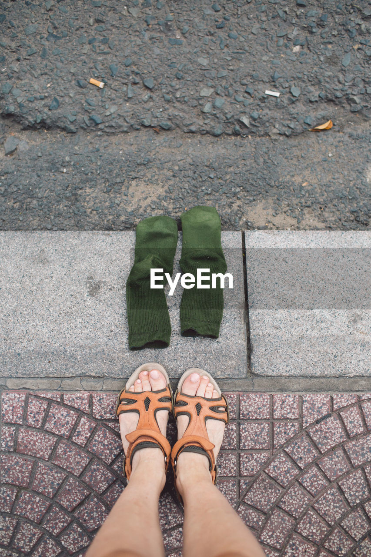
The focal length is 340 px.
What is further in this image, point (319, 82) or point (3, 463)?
point (319, 82)

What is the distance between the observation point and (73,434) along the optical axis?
204cm

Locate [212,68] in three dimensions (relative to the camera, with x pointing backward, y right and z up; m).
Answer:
(-2.46, 0.19, 1.50)

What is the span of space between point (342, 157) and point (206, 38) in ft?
4.29

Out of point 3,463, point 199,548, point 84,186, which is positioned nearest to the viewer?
point 199,548

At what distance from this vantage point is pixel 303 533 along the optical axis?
191 centimetres

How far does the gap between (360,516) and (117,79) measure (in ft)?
10.4

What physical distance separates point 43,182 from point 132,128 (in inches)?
28.5

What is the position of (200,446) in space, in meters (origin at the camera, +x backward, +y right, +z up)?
(-1.91, 0.08, -0.93)

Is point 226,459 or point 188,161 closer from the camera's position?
point 226,459

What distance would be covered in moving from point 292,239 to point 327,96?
42.4 inches

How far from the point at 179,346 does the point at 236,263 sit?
66 centimetres

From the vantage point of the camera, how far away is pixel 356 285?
2.24 metres

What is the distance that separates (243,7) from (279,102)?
77 cm

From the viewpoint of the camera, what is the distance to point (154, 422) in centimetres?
203

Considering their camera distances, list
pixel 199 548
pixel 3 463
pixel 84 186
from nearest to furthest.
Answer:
1. pixel 199 548
2. pixel 3 463
3. pixel 84 186

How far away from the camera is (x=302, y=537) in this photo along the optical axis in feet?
6.26

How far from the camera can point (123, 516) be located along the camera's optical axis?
1461 mm

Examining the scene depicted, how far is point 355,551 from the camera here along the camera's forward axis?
191 centimetres

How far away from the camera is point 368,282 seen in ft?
7.38

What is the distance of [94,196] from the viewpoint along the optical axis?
236 cm

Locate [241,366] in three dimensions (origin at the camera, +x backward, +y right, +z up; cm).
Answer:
(-214, 35, -55)
